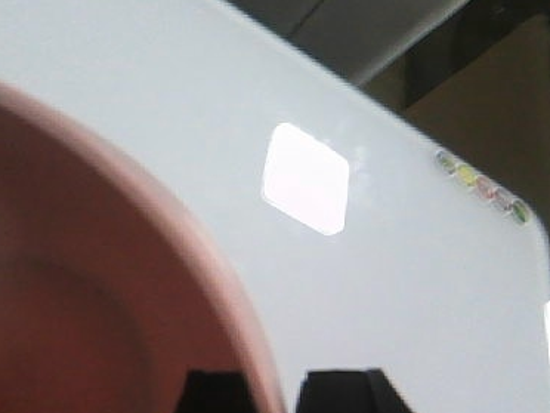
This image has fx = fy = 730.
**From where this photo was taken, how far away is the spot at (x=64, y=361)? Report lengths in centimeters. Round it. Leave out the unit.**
17

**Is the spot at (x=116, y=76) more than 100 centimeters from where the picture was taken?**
No.

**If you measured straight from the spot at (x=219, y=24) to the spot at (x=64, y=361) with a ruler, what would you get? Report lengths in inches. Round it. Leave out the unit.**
19

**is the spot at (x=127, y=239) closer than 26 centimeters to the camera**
Yes.

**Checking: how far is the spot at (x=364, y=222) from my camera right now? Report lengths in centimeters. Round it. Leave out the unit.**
61

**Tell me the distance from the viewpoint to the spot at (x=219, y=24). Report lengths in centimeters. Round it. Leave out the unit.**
61

